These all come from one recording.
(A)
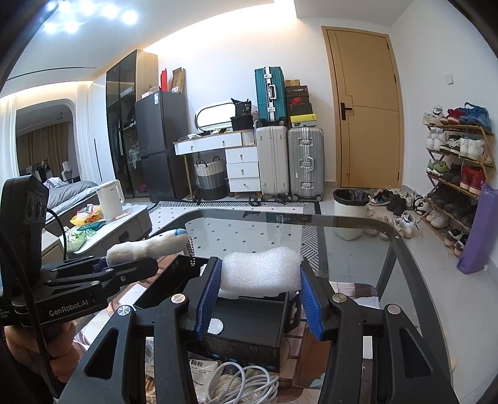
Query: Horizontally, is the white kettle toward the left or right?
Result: left
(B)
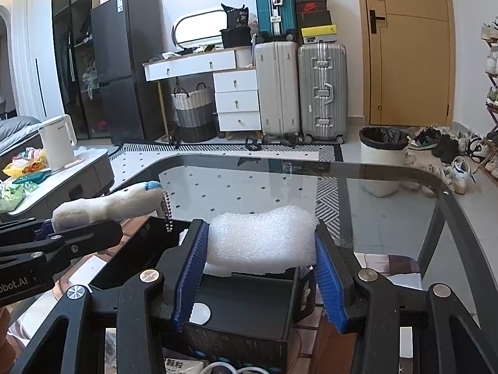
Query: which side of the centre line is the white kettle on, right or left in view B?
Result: left
